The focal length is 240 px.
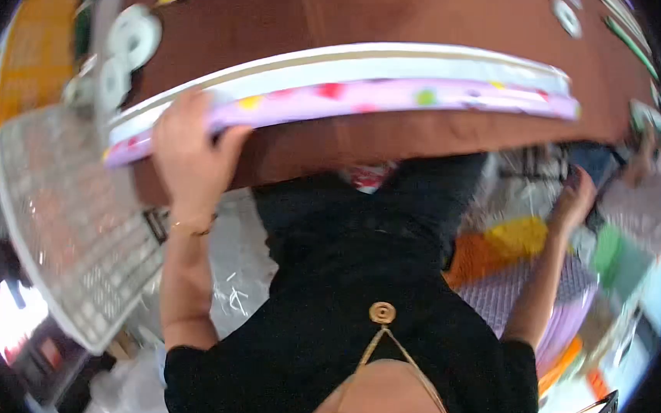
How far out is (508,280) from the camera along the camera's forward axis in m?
0.67

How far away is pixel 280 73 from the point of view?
7.60 inches

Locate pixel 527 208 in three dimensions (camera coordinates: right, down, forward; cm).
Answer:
(120.0, 2.9, 106.8)

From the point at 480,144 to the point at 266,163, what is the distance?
254mm

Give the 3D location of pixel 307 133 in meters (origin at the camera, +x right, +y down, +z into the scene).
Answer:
(-0.024, -0.074, 0.231)

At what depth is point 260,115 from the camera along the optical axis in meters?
0.20

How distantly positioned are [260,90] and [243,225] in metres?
1.03

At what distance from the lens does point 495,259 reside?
2.725 ft

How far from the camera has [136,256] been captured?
1.718 ft

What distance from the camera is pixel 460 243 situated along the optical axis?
103.0cm

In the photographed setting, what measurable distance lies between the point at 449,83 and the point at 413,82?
0.04 m

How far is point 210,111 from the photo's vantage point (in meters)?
0.20

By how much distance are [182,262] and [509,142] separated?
1.459ft

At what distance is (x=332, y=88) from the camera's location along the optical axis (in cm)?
19.3

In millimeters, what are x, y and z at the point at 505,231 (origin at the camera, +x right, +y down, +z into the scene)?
(971, 151, 1048)

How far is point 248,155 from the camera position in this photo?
238mm
